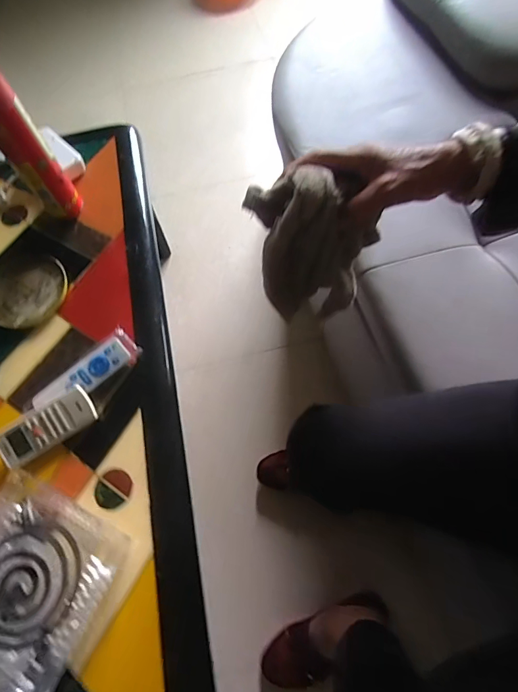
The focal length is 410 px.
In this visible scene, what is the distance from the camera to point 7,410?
0.608 meters

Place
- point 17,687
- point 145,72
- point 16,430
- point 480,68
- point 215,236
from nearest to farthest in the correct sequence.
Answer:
point 17,687, point 16,430, point 480,68, point 215,236, point 145,72

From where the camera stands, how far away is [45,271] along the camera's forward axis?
2.255 ft

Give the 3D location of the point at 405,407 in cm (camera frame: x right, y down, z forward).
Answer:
(17.5, 7.2, 52.5)

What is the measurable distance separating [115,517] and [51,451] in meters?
0.129

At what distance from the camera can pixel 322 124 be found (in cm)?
83.2

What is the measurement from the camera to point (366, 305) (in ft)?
2.024

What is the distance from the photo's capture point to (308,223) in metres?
0.400

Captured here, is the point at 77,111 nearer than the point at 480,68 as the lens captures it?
No

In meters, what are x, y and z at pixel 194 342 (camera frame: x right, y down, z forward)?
(-0.170, -0.012, 1.072)

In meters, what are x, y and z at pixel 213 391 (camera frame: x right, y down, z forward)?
(-0.116, 0.111, 1.047)

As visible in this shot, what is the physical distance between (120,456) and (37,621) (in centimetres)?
18.9

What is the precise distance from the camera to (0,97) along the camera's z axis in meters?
0.511

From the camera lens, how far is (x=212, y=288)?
116.8 cm

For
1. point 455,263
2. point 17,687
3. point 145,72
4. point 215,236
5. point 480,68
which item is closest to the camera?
point 17,687

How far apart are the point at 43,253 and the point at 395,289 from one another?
0.599m

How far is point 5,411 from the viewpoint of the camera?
607mm

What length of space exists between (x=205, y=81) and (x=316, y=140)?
3.432 feet

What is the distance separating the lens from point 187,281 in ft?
3.853

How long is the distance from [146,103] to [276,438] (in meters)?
1.487

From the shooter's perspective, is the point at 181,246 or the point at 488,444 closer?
the point at 488,444

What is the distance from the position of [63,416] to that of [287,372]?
603mm
